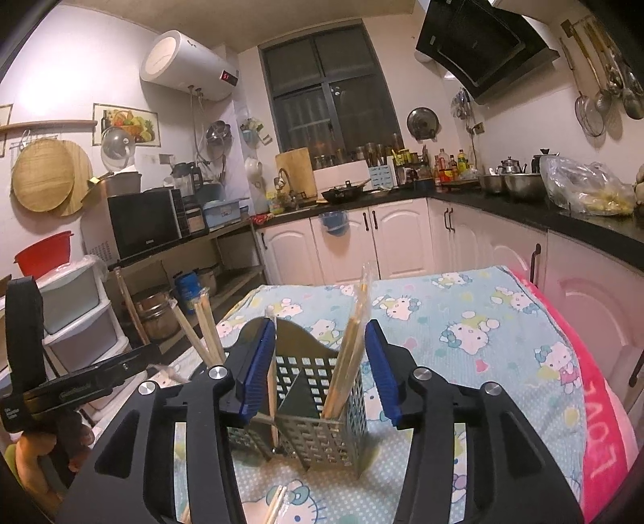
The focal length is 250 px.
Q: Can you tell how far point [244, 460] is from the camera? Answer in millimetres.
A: 220 millimetres or so.
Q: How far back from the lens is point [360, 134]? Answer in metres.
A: 2.028 metres from the camera.
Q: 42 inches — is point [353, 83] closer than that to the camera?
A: No.
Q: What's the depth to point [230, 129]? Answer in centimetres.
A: It's 182.3 centimetres away.
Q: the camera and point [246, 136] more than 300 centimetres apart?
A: No.
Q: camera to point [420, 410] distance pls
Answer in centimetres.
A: Close to 6.0 centimetres.
